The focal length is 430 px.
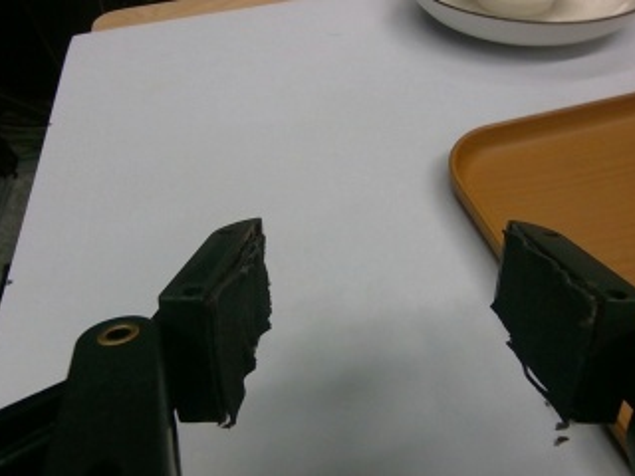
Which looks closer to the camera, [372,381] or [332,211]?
[372,381]

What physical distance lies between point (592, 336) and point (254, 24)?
1.159 feet

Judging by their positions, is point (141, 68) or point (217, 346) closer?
point (217, 346)

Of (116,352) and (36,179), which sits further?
(36,179)

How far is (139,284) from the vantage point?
0.20 meters

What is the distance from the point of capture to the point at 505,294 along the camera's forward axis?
9.7 cm

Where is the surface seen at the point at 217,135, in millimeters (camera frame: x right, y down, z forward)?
(-59, -61, 260)

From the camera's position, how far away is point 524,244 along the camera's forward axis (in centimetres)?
8.9

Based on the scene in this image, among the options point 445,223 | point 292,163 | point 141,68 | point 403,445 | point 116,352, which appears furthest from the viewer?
point 141,68

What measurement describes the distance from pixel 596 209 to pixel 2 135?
1.52 metres

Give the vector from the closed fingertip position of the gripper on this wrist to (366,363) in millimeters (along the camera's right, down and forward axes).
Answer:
(2, 40, 48)

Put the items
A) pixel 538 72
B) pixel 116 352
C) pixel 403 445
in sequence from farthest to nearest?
pixel 538 72, pixel 403 445, pixel 116 352

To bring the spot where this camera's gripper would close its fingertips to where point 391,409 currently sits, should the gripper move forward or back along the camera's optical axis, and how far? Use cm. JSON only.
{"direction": "forward", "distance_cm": 3.6}

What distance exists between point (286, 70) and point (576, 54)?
20.1 centimetres

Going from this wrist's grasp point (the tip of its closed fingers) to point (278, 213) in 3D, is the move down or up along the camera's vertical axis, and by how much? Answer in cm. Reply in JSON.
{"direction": "up", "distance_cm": 2.0}

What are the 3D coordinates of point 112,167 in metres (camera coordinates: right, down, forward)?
(-0.116, -0.040, 0.250)

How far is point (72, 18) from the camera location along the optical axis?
3.922 ft

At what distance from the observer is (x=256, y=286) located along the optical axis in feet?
0.30

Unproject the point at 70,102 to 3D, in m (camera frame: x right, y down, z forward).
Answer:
(-0.166, -0.092, 0.299)

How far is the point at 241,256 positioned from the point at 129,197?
16.9 centimetres

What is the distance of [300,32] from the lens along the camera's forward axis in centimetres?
33.6

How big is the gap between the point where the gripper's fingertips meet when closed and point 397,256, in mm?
80

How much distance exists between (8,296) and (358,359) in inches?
6.17

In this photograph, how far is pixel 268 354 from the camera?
16.7cm

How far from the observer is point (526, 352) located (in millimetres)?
88

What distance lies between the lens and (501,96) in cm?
26.1

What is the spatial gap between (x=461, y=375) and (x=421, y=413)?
0.067 ft
